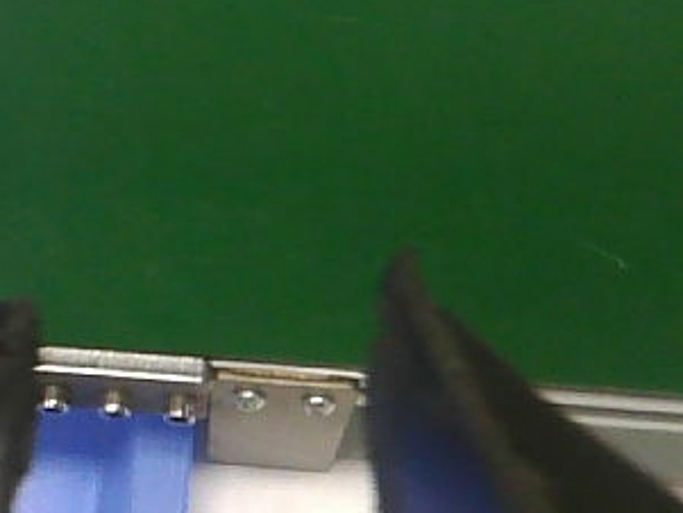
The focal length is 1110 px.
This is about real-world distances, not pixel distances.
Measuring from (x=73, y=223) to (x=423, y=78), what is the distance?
99 mm

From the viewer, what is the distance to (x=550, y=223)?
27.9cm

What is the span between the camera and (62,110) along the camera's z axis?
0.277 m

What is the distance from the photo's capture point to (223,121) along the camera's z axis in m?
0.281

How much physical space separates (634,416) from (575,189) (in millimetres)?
55

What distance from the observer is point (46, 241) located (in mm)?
261

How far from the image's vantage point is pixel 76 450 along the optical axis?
11.94 inches

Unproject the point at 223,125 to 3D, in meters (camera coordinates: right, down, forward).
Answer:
(-0.030, -0.033, 0.281)

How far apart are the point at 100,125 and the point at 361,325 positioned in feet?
0.271

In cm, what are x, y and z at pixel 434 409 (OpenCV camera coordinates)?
(0.8, 1.4, 10.5)

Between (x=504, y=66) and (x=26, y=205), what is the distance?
13.0 centimetres

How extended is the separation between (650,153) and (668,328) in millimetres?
47

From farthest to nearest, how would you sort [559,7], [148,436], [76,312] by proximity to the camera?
[559,7]
[148,436]
[76,312]

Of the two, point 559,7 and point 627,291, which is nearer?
point 627,291

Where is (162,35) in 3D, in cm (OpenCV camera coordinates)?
(-4.8, -5.9, 29.1)

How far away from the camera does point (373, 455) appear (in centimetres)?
12.7

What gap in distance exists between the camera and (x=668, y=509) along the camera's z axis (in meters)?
0.084

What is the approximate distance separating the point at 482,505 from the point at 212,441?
0.206 m

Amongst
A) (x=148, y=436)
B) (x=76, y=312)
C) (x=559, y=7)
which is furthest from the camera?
(x=559, y=7)

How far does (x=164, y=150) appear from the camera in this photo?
27.6cm

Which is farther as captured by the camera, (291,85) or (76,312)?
(291,85)

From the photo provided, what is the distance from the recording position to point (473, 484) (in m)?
0.095

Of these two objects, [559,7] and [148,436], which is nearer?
[148,436]
